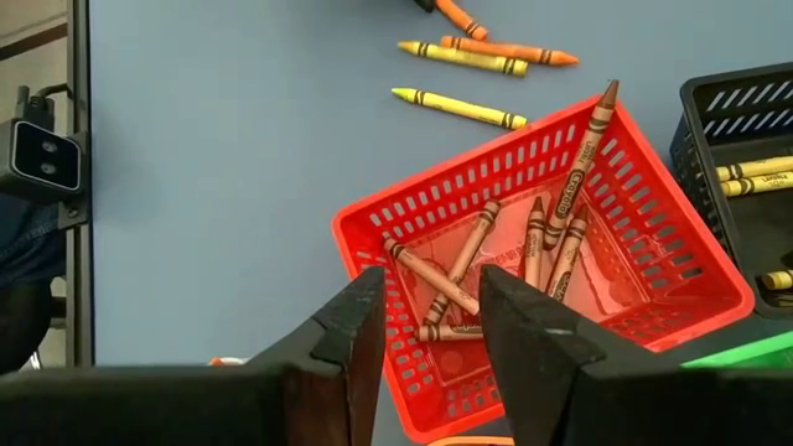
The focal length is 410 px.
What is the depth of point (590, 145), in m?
0.199
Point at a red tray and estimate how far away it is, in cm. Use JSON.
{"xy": [659, 286], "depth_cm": 20.4}
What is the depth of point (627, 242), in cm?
21.7
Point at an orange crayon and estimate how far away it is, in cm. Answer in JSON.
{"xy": [543, 56], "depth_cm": 26.6}
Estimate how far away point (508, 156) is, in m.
0.234
